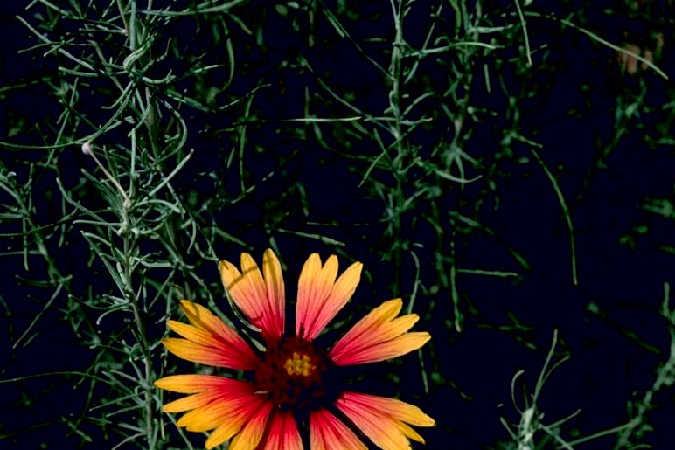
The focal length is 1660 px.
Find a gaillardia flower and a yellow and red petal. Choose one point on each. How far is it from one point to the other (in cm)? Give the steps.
Gaillardia flower: pixel (294, 377), depth ≈ 34.4 cm
Yellow and red petal: pixel (379, 336), depth ≈ 34.3 cm
Gap in the image plane ≈ 2.0 cm
Depth gap = 34.4 - 34.3 = 0.1 cm
Distance = √(gap in the image plane² + depth gap²) = √(2.0² + 0.1²) = 2.0 cm
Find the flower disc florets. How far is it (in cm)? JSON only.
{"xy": [292, 373], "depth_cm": 34.5}
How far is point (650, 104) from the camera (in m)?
0.376
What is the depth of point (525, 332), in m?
0.392
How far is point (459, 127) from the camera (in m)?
0.359
